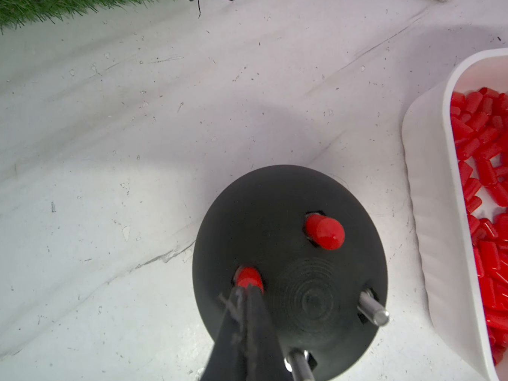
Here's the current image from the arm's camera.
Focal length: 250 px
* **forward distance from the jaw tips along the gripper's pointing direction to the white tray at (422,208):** 113 mm.
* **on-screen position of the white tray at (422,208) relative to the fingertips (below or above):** Above.
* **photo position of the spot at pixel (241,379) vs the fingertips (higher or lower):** Lower.
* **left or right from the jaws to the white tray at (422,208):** Right.
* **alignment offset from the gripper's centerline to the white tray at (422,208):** 147 mm right, 47 mm down.
